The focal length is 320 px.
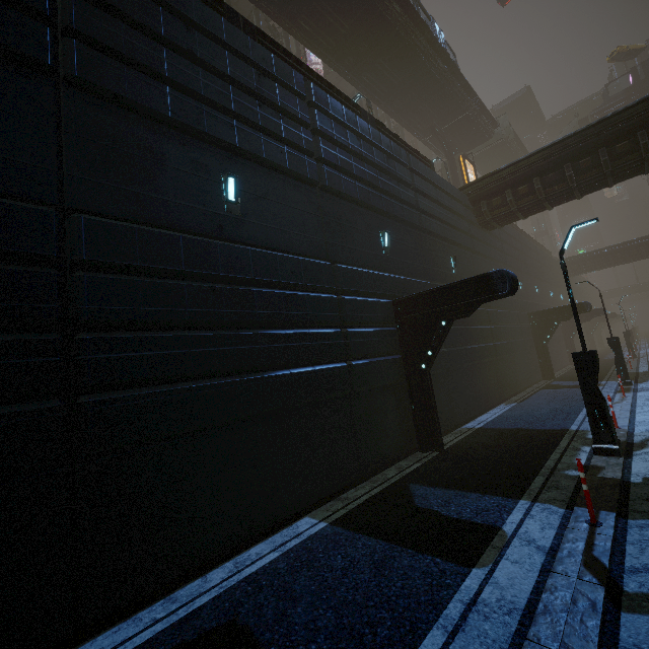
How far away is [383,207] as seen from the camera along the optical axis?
38.8 feet

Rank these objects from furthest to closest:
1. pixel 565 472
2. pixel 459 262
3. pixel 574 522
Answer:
1. pixel 459 262
2. pixel 565 472
3. pixel 574 522

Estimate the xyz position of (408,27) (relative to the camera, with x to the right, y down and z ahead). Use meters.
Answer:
(5.32, -18.85, 20.62)

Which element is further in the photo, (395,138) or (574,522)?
(395,138)

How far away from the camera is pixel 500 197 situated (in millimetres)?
18141

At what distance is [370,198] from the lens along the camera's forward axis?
444 inches

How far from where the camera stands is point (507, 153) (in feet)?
133

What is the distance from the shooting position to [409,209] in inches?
523

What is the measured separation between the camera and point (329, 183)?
9.75 meters

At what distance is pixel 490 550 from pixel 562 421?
888cm

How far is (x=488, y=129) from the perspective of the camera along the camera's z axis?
103ft

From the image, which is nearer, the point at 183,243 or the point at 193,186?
the point at 183,243

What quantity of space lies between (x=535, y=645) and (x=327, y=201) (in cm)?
980

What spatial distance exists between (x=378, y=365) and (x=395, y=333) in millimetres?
1576

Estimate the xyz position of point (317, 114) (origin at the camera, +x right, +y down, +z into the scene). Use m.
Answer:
(-0.20, -6.52, 10.05)

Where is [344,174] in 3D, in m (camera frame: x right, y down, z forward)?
(0.63, -4.80, 10.41)

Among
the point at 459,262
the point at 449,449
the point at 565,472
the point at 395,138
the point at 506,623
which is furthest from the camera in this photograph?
the point at 459,262

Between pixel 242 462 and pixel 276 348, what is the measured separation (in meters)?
2.39

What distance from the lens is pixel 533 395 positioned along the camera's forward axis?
17.4 meters

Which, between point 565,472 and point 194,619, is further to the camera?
point 565,472

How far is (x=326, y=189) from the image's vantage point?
9719mm

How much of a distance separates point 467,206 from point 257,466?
732 inches

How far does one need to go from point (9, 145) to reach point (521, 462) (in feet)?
38.7
